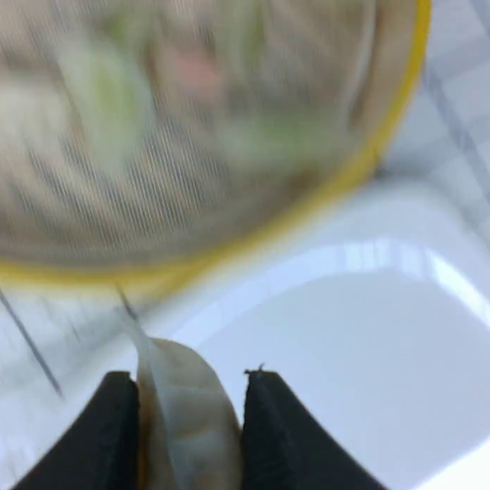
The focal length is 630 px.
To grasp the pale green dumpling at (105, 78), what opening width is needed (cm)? 3.1 cm
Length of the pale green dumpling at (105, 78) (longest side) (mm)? 47 mm
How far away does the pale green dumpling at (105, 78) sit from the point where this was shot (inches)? 9.5 in
